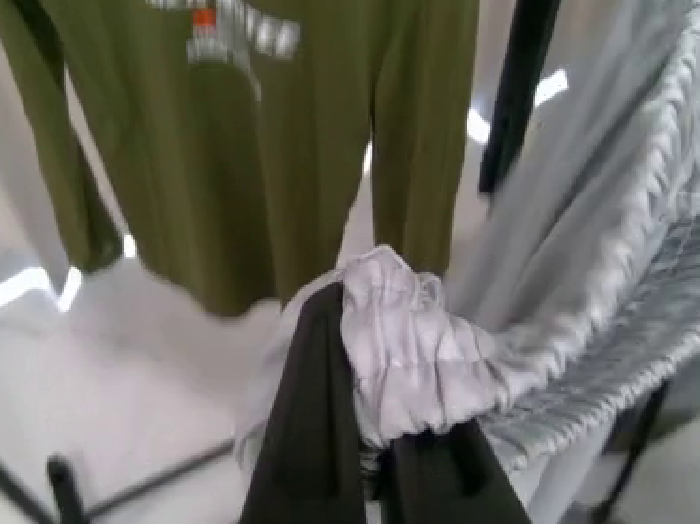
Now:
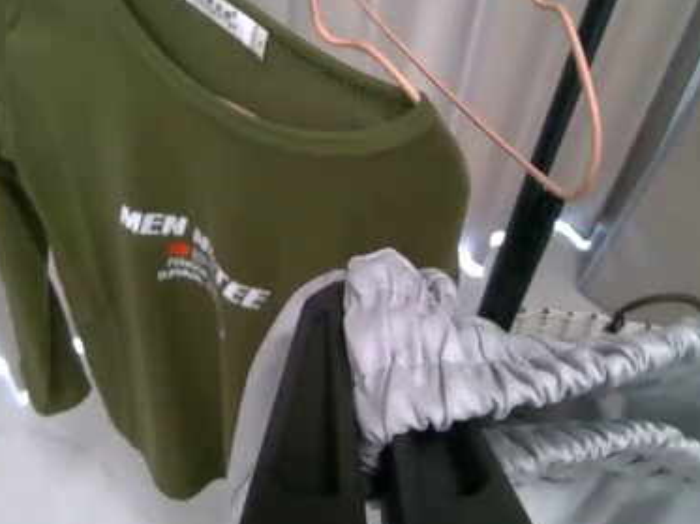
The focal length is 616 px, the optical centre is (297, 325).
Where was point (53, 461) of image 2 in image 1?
[102, 354]
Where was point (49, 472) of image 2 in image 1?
[100, 364]
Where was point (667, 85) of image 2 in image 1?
out of view
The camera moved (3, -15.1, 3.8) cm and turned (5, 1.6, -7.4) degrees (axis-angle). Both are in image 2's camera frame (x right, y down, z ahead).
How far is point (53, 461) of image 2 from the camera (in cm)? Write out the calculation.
Same point in image 1: (102, 354)
Lens distortion: small
With the camera's turn undone = (102, 354) rotated by (-5, -1.6, 7.4) degrees = (76, 382)
Shift in y = 382 - 461 = -79 px
Pixels from centre = 382 - 325 = 57 px
Depth = (focal length × move down - pixels from centre × move ahead) / shift = (616 × (-15.1) - 57 × 3.8) / (-79) = (-9301.6 - 216.6) / (-79) = -9518.2 / (-79) = 120.5 cm
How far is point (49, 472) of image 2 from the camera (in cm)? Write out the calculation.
Same point in image 1: (100, 364)
Lens distortion: small
With the camera's turn undone = (100, 364) rotated by (-5, -1.6, 7.4) degrees = (72, 391)
Shift in y = 391 - 472 = -81 px
Pixels from centre = 391 - 325 = 66 px
Depth = (focal length × move down - pixels from centre × move ahead) / shift = (616 × (-15.1) - 66 × 3.8) / (-81) = (-9301.6 - 250.8) / (-81) = -9552.4 / (-81) = 117.9 cm
